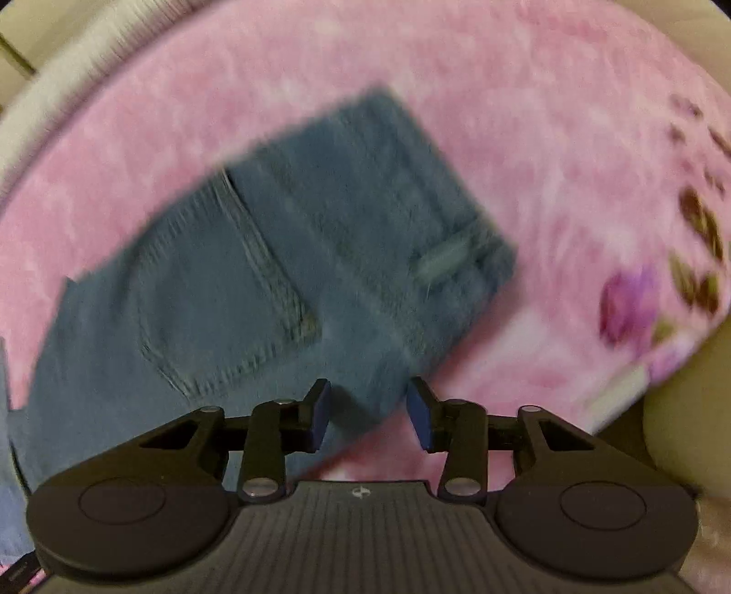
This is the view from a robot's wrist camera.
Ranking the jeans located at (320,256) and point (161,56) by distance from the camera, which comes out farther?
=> Probably point (161,56).
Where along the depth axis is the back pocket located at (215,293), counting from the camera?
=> I'd say 7.7 inches.
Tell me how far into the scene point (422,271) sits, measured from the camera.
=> Roughly 6.7 inches from the viewpoint.
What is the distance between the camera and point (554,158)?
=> Its depth is about 8.0 inches.
